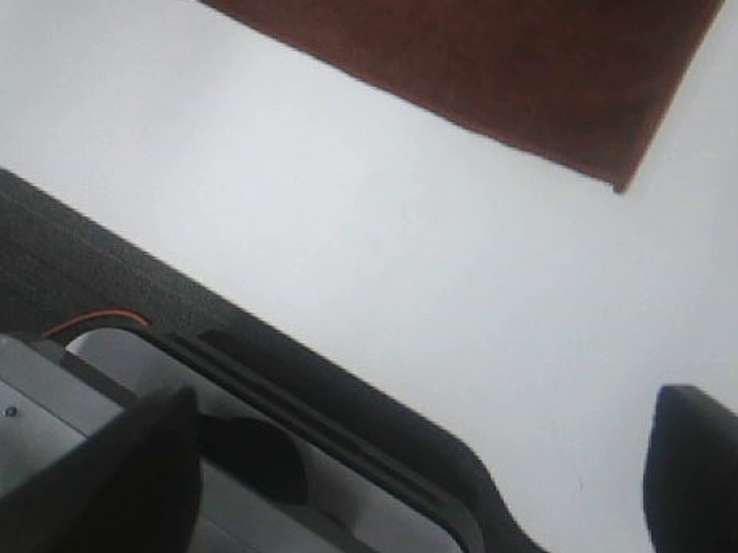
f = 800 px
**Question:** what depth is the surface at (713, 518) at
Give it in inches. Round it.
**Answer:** 4 in

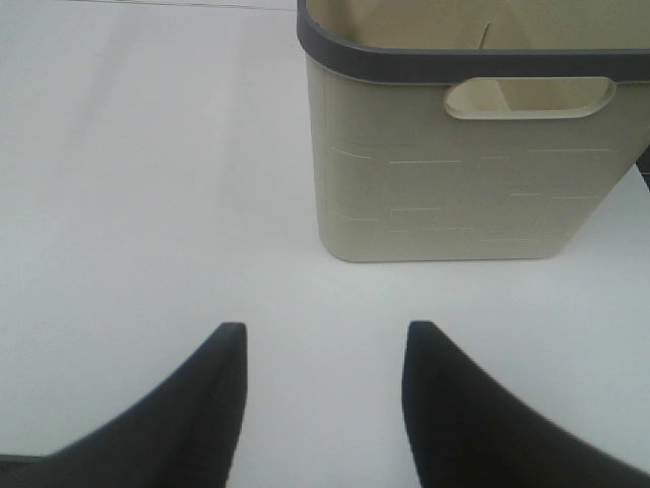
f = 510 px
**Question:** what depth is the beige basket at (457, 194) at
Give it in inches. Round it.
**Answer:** 13 in

